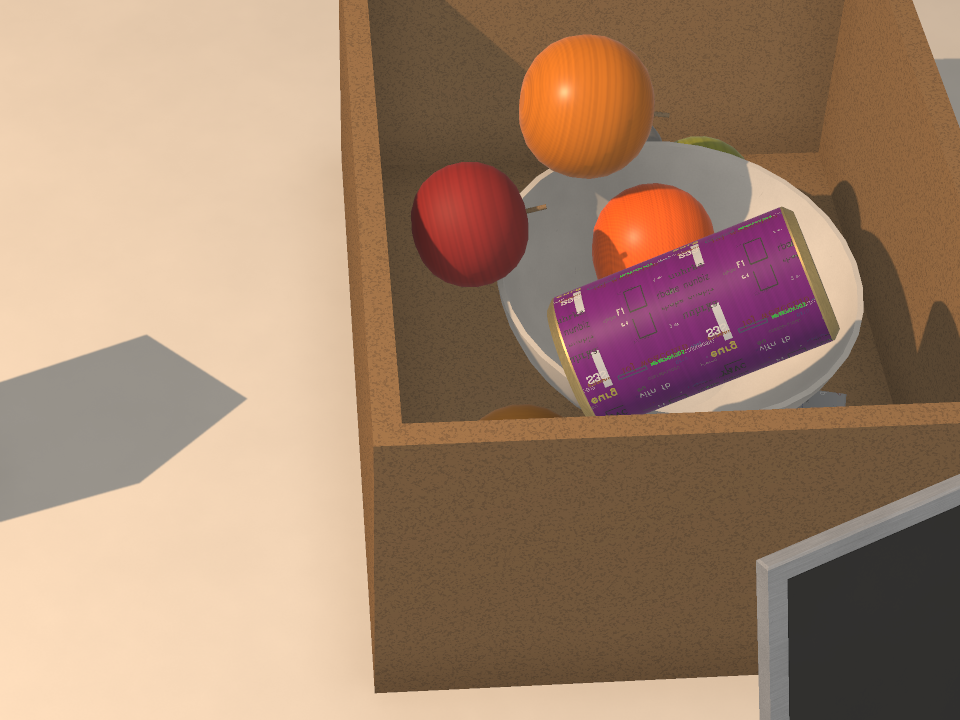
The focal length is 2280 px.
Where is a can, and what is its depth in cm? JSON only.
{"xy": [692, 318], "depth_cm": 102.2}
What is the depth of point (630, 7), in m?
1.290
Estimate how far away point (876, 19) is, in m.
1.230
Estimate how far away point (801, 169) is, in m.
1.364
